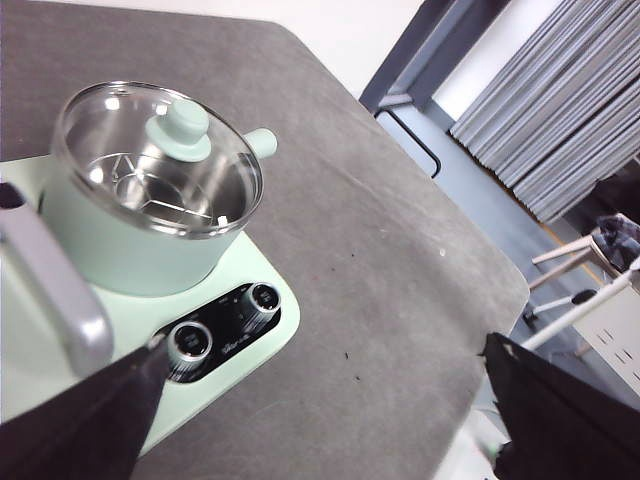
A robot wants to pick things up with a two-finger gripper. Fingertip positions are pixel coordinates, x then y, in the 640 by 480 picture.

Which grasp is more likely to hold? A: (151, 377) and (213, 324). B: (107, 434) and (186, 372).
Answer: A

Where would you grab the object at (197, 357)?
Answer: [[153, 351], [217, 348]]

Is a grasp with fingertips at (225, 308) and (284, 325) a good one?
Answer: No

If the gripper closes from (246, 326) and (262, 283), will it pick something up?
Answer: Yes

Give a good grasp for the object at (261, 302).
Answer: [[259, 279], [259, 335]]

